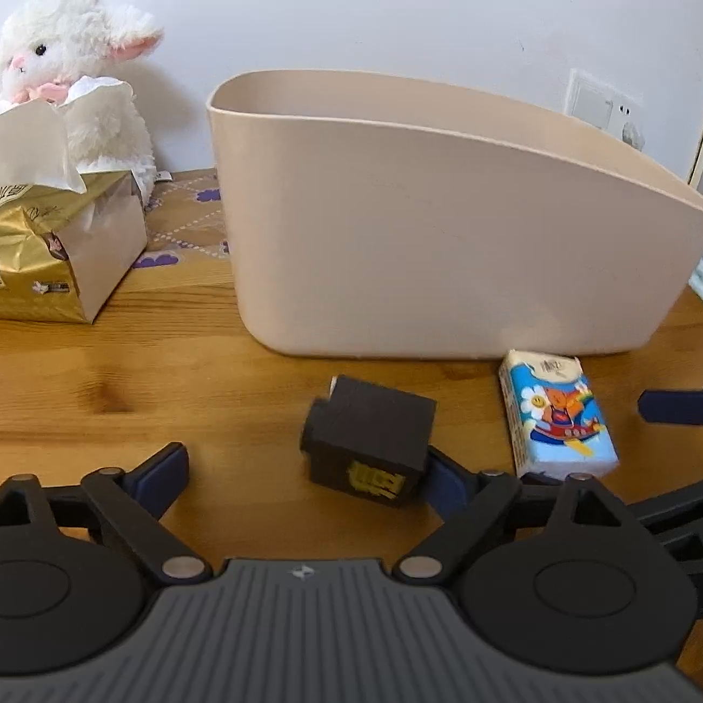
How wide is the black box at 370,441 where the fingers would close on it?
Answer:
Roughly 4.3 centimeters
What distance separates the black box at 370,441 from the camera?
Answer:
Roughly 12.8 centimeters
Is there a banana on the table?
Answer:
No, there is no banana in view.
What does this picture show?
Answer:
It shows a gripper over a wooden table with a beige bin, a few small packages and a stuffed animal.
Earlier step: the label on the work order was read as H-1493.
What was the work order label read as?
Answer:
H-1493
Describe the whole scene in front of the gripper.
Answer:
A dark gripper reaches over a wooden table where a small black box and a small packet with a cartoon picture are lying. Behind them is a big beige bin with a sloping rim. At the left are a gold-coloured pack with white tissue sticking out and a fluffy white stuffed animal, with a pale wall behind.
